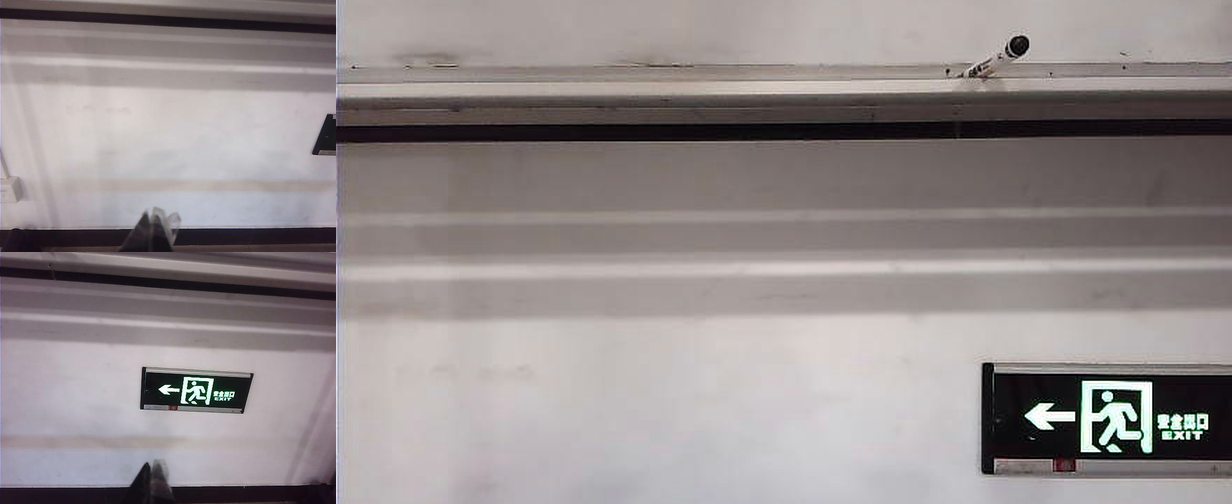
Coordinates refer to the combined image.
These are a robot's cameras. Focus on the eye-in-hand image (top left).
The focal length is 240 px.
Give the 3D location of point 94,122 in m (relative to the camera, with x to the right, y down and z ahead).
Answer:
(-0.158, -0.009, 0.482)

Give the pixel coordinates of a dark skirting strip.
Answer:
(252, 236)

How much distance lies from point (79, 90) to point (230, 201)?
1.494 feet

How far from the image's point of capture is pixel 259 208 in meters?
0.65

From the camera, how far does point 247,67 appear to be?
0.46m

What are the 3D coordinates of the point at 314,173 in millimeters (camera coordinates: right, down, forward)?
(359, 117, 605)

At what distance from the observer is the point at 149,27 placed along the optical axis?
0.40 m

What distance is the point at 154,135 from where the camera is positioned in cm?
50.6

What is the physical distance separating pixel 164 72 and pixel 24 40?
244 millimetres

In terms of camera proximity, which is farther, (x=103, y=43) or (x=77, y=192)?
(x=77, y=192)

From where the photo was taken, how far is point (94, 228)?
2.068 ft

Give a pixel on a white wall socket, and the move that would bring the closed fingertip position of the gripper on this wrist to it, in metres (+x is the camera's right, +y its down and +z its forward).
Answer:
(9, 189), offset (-0.359, 0.105, 0.446)

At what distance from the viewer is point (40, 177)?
541 millimetres

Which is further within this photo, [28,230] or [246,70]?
[28,230]

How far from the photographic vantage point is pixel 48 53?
41.5cm

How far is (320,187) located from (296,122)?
0.23 meters

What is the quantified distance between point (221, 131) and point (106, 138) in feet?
0.81

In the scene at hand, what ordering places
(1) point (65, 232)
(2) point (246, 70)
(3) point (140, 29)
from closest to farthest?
(3) point (140, 29) < (2) point (246, 70) < (1) point (65, 232)

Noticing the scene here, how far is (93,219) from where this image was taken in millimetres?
613
